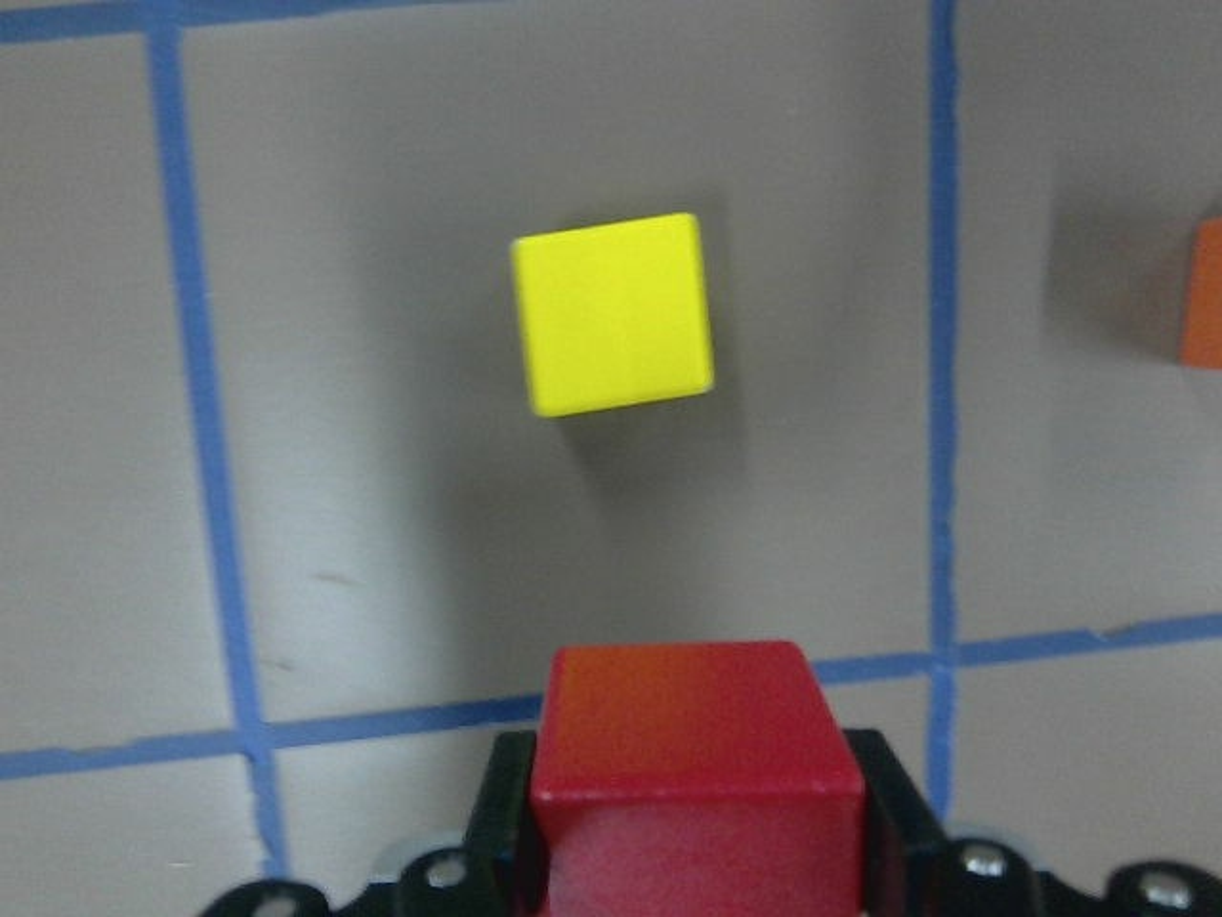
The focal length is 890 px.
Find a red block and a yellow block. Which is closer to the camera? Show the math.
Red block: at (697, 788), depth: about 12.7 cm
Yellow block: at (613, 310), depth: about 24.2 cm
Compare the depths: 12.7 < 24.2
Answer: red block
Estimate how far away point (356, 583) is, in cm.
30.0
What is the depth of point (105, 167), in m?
0.28
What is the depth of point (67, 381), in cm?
28.5
